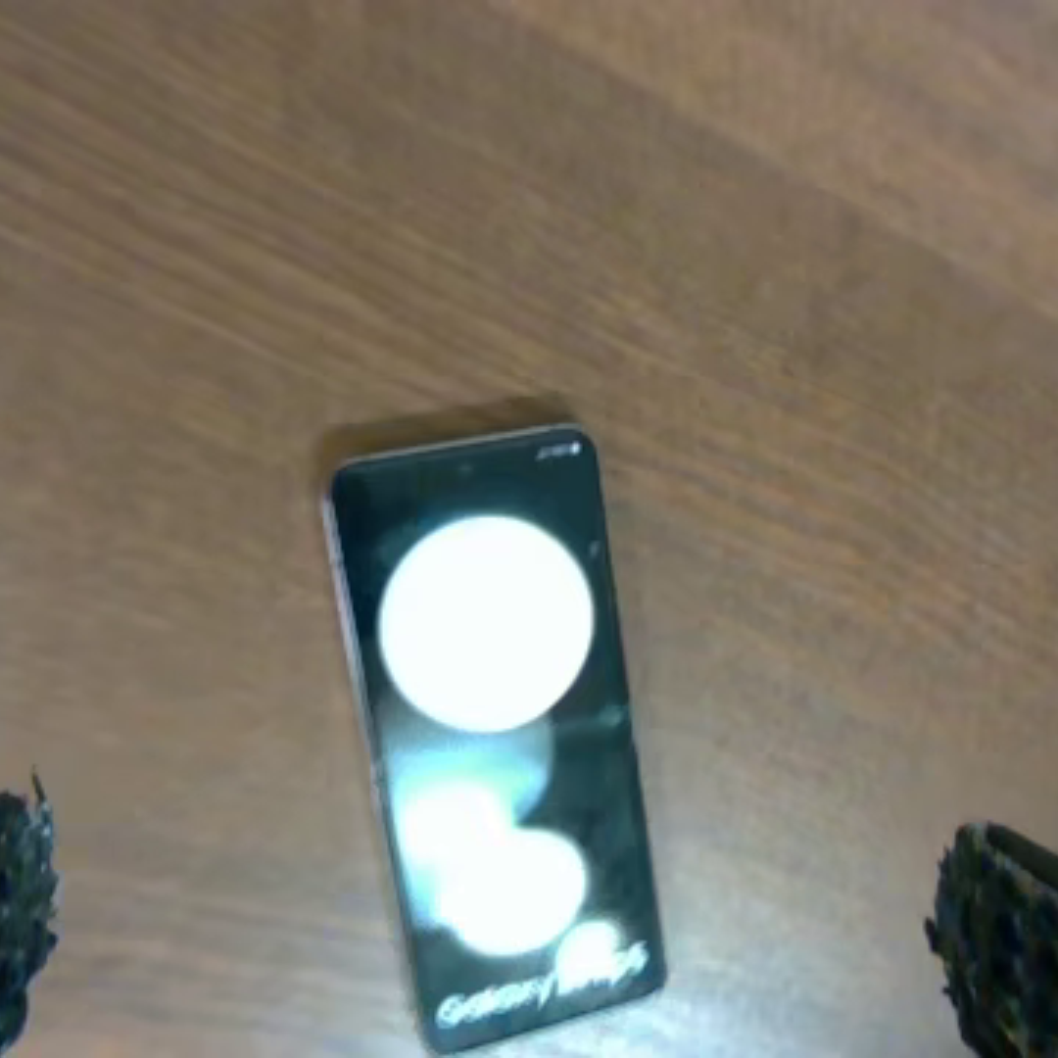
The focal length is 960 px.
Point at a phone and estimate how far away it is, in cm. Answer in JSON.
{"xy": [468, 533], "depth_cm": 24.4}
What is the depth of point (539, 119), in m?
0.248
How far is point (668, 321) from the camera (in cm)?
26.1
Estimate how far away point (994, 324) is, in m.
0.285
